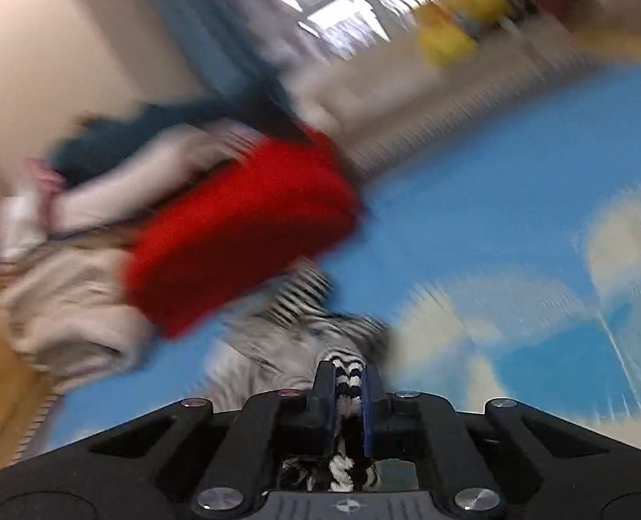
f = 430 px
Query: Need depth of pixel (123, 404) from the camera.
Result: ~95.7 centimeters.
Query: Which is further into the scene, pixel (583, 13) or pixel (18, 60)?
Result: Pixel (18, 60).
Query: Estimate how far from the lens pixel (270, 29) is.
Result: ~199.9 centimeters.
